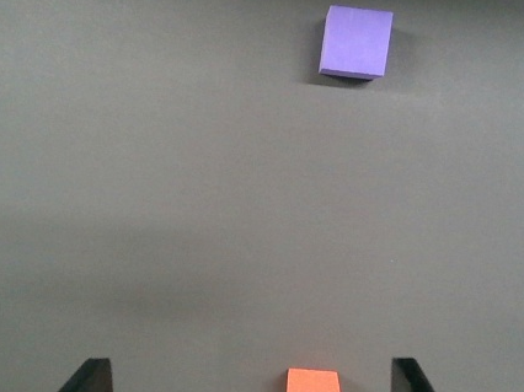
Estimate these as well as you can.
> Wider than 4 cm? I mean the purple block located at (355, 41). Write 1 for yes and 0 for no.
1
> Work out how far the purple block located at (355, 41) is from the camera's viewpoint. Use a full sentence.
The camera sees the purple block located at (355, 41) at a depth of 46.5 cm.
